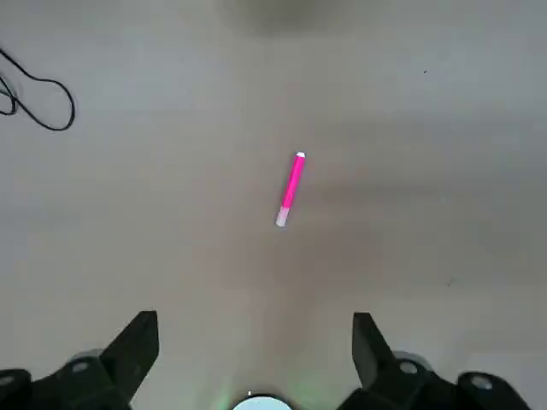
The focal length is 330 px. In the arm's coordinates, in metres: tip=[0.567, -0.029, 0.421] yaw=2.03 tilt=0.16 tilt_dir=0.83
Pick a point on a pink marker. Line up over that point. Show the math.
Pink marker: pixel (301, 157)
Where the gripper would land: (259, 171)
Offset right in the image ≈ 0.070 m
Offset up in the image ≈ 0.022 m
Image right, in the arm's axes = (cos(yaw), sin(yaw)) = (cos(2.03), sin(2.03)) = (-0.443, 0.896)
Image up, in the arm's axes = (-sin(yaw), cos(yaw)) = (-0.896, -0.443)
Move = offset right × image right + offset up × image up = 0.070 × (-0.443, 0.896) + 0.022 × (-0.896, -0.443) = (-0.051, 0.053) m
Target = tip + move = (0.567, -0.029) + (-0.051, 0.053) = (0.516, 0.024) m
Length of the move = √((-0.051)² + 0.053²) = 0.074 m
Lined up before the move (within 0.02 m)? 0.074 ≥ 0.02, so no
